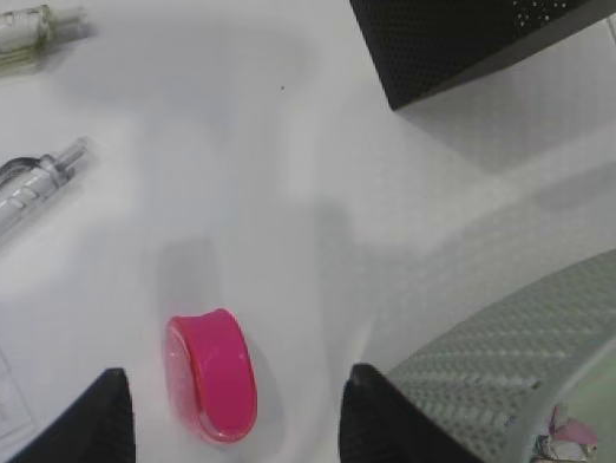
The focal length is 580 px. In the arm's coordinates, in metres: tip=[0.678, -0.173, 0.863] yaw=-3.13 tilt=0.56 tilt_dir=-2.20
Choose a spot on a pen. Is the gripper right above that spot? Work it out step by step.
Pen: at (14, 191)
Spot straight below the gripper: (161, 346)
Gap right in the picture ≈ -0.041 m
Gap up in the picture ≈ 0.047 m
Picture right, in the arm's axes = (cos(yaw), sin(yaw)) = (cos(-3.13), sin(-3.13)) = (-1.000, -0.012)
Picture up, in the arm's axes = (-sin(yaw), cos(yaw)) = (0.012, -1.000)
Move = gap right × picture right + gap up × picture up = -0.041 × (-1.000, -0.012) + 0.047 × (0.012, -1.000) = (0.042, -0.047) m
Target = tip + move = (0.678, -0.173) + (0.042, -0.047) = (0.720, -0.220) m
Length of the move = √(0.042² + (-0.047)²) = 0.063 m
Lined up (within 0.02 m)? 0.063 ≥ 0.02, so no
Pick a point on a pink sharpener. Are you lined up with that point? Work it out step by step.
Pink sharpener: at (208, 363)
Spot straight below the gripper: (161, 346)
Gap right in the picture ≈ 0.009 m
Gap up in the picture ≈ -0.003 m
Picture right, in the arm's axes = (cos(yaw), sin(yaw)) = (cos(-3.13), sin(-3.13)) = (-1.000, -0.012)
Picture up, in the arm's axes = (-sin(yaw), cos(yaw)) = (0.012, -1.000)
Move = gap right × picture right + gap up × picture up = 0.009 × (-1.000, -0.012) + (-0.003) × (0.012, -1.000) = (-0.009, 0.003) m
Target = tip + move = (0.678, -0.173) + (-0.009, 0.003) = (0.669, -0.170) m
Length of the move = √((-0.009)² + 0.003²) = 0.009 m
Lined up (within 0.02 m)? 0.009 < 0.02, so yes
